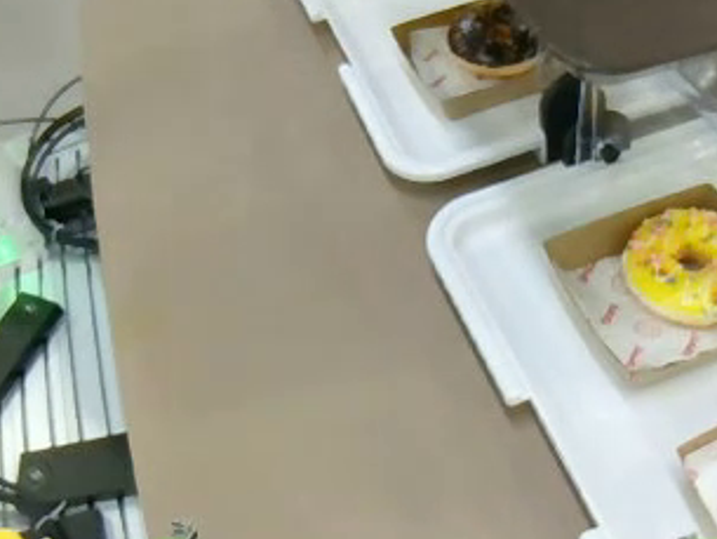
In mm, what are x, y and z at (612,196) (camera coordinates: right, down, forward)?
(194, -57, 633)

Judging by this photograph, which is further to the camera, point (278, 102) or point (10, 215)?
point (10, 215)

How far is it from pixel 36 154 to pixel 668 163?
0.745 m

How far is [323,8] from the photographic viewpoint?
2.812 ft

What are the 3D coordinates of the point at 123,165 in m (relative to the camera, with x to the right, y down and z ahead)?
(-0.224, -0.100, 0.790)

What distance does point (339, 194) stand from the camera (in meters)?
0.709

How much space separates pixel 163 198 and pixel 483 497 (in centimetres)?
40.1

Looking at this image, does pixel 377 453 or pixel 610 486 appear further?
pixel 377 453

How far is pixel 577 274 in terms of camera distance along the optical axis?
1.963 feet

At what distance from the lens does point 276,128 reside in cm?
78.1

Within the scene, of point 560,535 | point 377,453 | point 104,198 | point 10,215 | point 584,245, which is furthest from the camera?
point 10,215

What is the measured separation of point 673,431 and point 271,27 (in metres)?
0.610

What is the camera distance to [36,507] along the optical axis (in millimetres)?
710

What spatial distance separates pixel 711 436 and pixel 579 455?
0.273 feet

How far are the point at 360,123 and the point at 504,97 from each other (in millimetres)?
132

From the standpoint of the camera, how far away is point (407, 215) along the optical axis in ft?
2.226

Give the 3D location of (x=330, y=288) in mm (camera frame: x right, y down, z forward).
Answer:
(-21, 14, 646)

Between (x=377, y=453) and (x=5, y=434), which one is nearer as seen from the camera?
(x=377, y=453)

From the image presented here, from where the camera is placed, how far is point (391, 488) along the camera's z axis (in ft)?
1.737

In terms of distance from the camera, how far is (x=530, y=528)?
0.494 m

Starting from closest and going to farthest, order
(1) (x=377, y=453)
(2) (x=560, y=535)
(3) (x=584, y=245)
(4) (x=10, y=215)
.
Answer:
(2) (x=560, y=535), (1) (x=377, y=453), (3) (x=584, y=245), (4) (x=10, y=215)

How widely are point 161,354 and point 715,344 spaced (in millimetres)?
402

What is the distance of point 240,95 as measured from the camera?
0.826m
